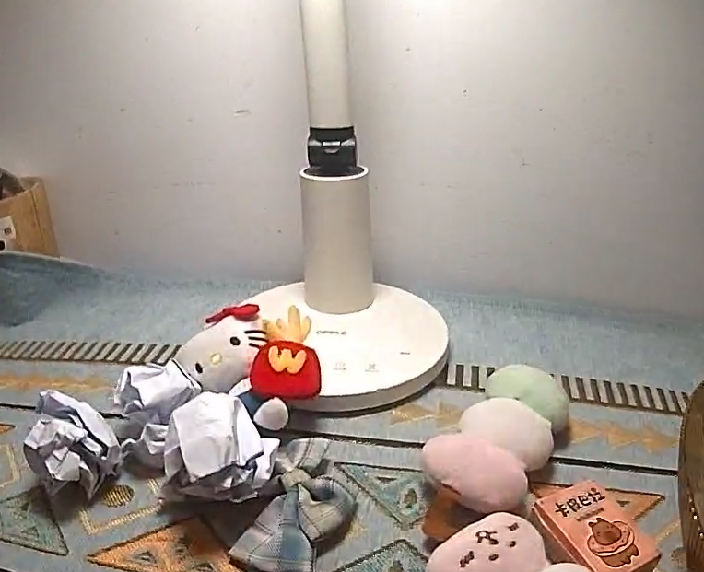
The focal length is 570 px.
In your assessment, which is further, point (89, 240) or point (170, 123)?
point (89, 240)

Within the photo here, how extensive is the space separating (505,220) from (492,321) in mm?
79

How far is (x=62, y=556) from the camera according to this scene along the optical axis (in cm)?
21.9

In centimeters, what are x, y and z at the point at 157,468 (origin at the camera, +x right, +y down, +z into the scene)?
(-10.3, 9.4, 27.7)

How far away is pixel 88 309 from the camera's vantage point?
0.45 metres

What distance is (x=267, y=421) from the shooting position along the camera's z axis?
27.3cm

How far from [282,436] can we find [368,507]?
0.07 meters

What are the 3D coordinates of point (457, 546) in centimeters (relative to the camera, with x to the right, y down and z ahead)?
(4.4, 9.9, 20.2)

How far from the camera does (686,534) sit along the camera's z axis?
172mm

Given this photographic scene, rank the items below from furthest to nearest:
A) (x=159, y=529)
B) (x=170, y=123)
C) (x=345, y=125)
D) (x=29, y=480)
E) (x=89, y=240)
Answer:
(x=89, y=240), (x=170, y=123), (x=345, y=125), (x=29, y=480), (x=159, y=529)

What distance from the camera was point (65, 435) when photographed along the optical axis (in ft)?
0.78

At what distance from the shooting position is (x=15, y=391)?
13.66 inches

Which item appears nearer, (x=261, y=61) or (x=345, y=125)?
(x=345, y=125)

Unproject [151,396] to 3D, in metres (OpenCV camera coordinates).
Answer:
(-0.099, 0.052, 0.265)

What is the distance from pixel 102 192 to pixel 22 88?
0.426 ft

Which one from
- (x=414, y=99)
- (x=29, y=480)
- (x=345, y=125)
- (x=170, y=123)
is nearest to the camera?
(x=29, y=480)

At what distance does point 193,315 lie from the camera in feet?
1.43

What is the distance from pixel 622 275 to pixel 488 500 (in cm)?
26.8

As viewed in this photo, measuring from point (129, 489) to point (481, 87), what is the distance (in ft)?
1.15

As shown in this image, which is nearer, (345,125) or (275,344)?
(275,344)

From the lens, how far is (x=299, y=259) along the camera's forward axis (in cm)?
46.7

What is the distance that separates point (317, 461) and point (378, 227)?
0.23 meters

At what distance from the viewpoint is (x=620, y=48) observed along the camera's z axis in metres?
0.36
